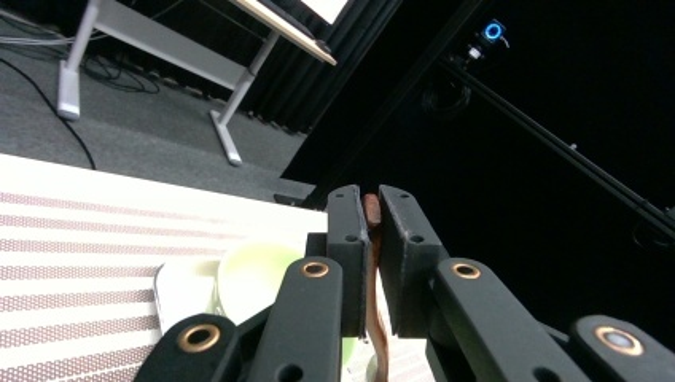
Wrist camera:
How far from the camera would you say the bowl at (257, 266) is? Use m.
0.300m
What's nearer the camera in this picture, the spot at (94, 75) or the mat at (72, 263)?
the mat at (72, 263)
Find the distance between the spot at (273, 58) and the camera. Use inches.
90.0in
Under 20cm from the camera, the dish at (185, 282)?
no
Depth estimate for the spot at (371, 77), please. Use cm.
151.8cm
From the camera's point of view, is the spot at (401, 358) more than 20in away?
no
